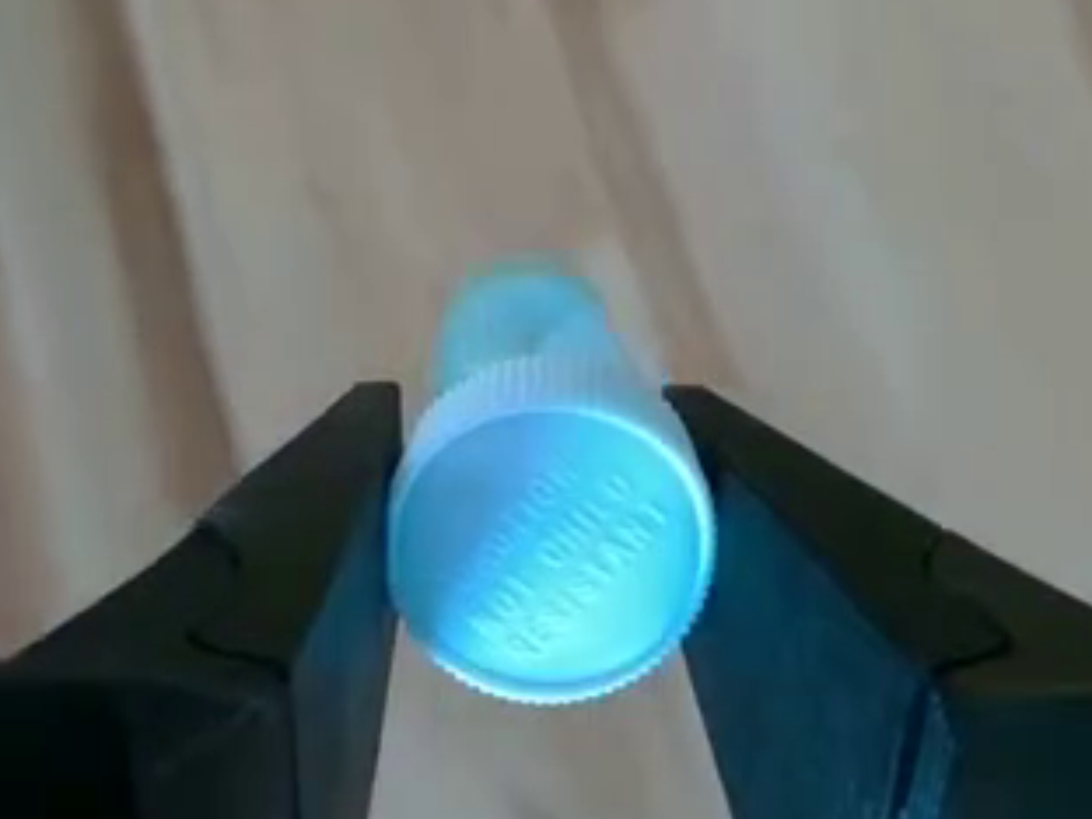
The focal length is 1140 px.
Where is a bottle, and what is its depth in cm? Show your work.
Position in the image: (551, 544)
Edge pixels: (412, 444), (713, 537)
Apparent size = √((713 − 412)² + (537 − 444)²) = 315 px
Real size ≈ 2.3 cm
Depth = focal length × real size / apparent size = 1140 × 2.3 / 315 = 8.3 cm
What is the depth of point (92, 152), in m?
0.246
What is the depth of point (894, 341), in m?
0.210
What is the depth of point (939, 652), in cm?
6.0
